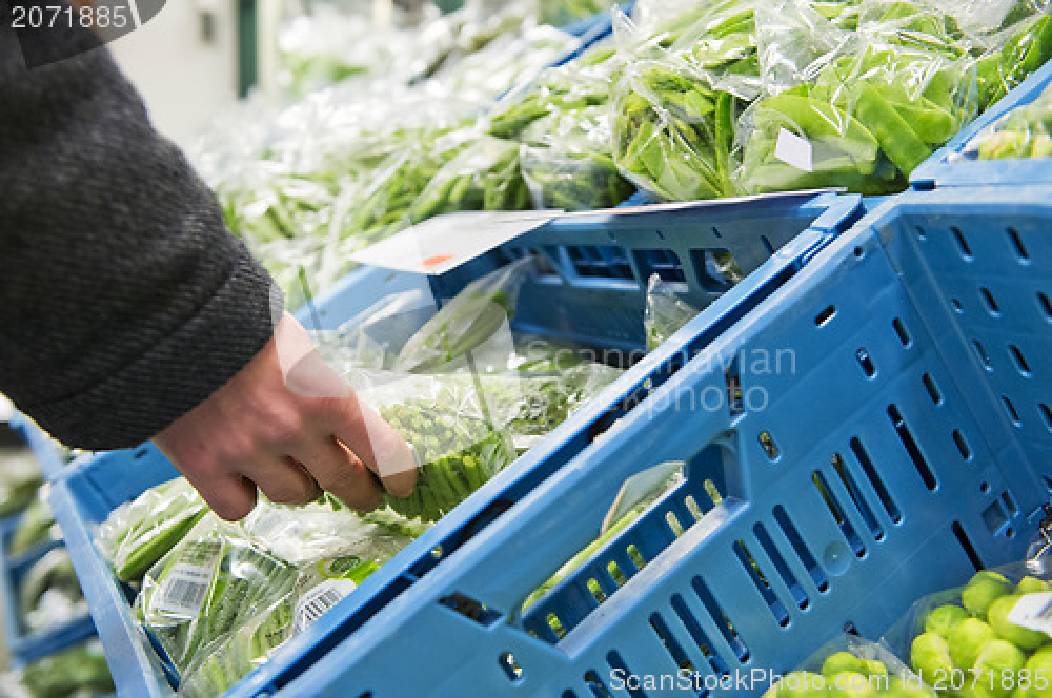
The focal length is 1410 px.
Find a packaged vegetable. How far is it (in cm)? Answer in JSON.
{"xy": [209, 589], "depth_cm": 109.3}
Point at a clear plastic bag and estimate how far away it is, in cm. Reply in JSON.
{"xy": [857, 122], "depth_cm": 98.0}
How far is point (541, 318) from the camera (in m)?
1.395
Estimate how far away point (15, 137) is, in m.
0.836
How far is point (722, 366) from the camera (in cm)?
88.8
